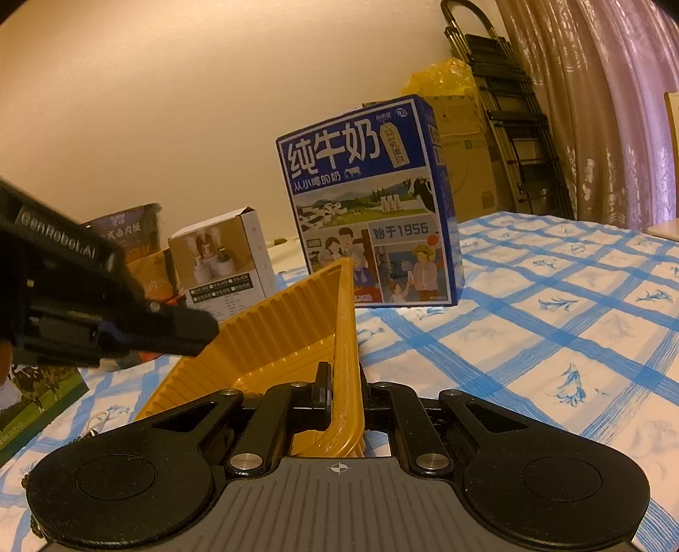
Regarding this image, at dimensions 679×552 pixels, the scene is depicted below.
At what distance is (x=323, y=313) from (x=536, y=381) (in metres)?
0.205

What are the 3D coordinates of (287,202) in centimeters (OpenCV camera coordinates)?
(-20.9, -37.0, 124.7)

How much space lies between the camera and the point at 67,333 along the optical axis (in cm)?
11.7

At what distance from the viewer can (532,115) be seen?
1.248m

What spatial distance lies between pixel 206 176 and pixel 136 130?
1.313 feet

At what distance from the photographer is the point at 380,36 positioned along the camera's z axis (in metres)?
1.135

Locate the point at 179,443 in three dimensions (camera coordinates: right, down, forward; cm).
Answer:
(-3.6, 3.4, 5.9)

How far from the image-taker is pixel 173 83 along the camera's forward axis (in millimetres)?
978

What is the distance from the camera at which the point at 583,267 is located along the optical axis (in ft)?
1.291

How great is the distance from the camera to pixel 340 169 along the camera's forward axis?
40.6cm

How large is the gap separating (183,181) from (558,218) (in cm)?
131.4

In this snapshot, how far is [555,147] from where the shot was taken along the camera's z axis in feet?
4.298

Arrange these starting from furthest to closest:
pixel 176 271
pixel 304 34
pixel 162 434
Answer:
pixel 304 34 > pixel 176 271 > pixel 162 434

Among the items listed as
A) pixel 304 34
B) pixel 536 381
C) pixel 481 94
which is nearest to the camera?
pixel 536 381

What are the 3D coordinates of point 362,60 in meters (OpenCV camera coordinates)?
(0.106, -1.053, 1.153)

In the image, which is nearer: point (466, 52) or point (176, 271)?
point (176, 271)

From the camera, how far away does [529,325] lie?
304 millimetres

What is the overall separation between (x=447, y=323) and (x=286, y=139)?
34.0 cm

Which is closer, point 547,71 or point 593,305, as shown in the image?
point 593,305

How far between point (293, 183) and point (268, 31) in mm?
1162

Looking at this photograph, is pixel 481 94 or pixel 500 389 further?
pixel 481 94

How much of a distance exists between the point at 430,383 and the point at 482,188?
0.828 metres

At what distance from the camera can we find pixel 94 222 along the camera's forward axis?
375 millimetres
